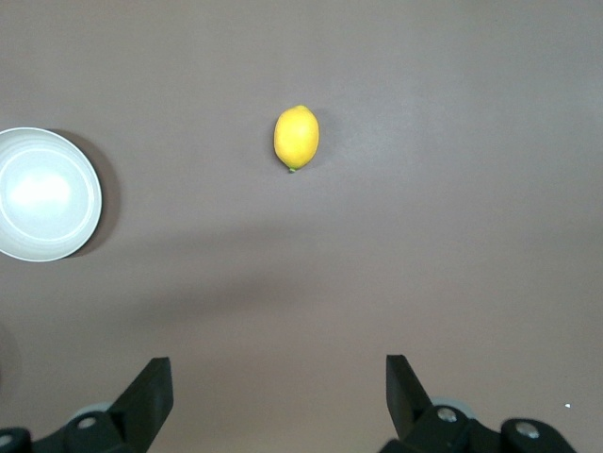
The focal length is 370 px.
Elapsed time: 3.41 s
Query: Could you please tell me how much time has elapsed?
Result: The elapsed time is 3.41 s.
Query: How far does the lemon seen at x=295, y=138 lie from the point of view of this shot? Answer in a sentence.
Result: In this image, the depth of the lemon seen at x=295, y=138 is roughly 50.0 centimeters.
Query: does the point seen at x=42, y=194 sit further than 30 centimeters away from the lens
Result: yes
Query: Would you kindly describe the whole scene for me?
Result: A yellow lemon rests on a plain greyish surface, with a round white dish partly cut off at the left edge. Two dark gripper fingers reach in from the bottom of the view, set well apart. The rest of the surface is mostly bare, with some soft shadows.
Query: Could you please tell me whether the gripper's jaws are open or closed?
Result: Open, spread apart
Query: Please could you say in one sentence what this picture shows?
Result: The picture shows a lemon and a round white dish on a plain greyish surface, seen from above with black gripper fingers at the bottom edge.
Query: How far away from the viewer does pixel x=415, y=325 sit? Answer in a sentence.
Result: The depth at pixel x=415, y=325 is 59.8 centimeters.
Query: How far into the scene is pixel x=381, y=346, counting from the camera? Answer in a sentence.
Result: By my estimate, pixel x=381, y=346 is 60.1 centimeters from the camera.
